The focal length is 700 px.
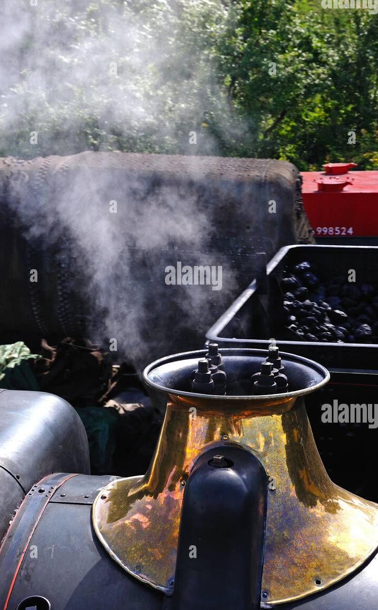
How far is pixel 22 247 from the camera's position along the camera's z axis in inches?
190

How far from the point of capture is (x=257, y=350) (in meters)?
1.98

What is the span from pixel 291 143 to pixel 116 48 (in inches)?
109

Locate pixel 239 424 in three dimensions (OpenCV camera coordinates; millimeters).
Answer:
(121, 284, 1670)

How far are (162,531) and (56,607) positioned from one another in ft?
1.05

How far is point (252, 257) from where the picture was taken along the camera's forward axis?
4.68 meters

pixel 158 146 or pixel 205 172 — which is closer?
pixel 205 172

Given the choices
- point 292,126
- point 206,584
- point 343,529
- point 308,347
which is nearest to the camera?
point 206,584

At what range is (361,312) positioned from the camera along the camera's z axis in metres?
4.42

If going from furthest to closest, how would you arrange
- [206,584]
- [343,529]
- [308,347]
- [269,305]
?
[269,305] → [308,347] → [343,529] → [206,584]

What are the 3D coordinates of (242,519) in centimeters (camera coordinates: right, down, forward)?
(12, 46, 152)

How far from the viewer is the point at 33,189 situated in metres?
4.91

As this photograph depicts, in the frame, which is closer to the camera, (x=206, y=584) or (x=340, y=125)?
(x=206, y=584)

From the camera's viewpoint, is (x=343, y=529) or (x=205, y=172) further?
(x=205, y=172)

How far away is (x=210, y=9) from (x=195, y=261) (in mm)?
6239

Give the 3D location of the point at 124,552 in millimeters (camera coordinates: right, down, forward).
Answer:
(-167, 641, 1828)

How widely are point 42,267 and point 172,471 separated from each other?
3.24m

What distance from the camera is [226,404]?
1624 mm

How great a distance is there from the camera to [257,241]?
15.7ft

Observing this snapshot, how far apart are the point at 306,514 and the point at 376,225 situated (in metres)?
4.98

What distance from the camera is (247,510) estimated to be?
60.1 inches

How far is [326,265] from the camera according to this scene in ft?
16.0

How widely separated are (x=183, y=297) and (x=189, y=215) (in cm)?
57
